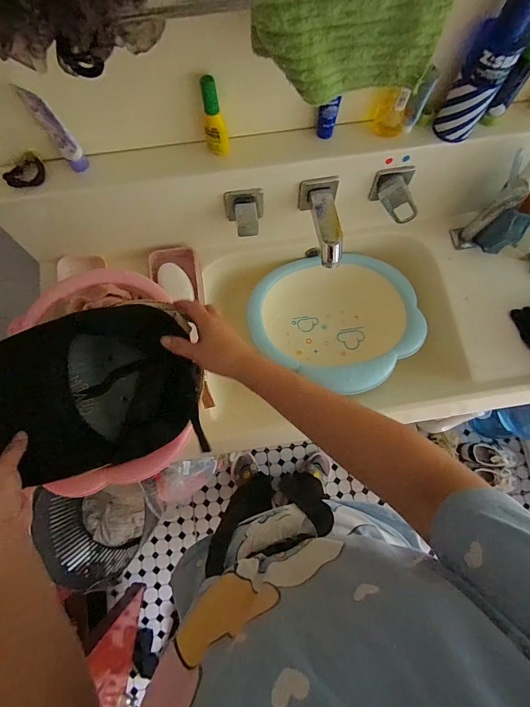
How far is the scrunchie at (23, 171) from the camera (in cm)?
48.0
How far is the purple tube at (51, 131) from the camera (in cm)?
44.8
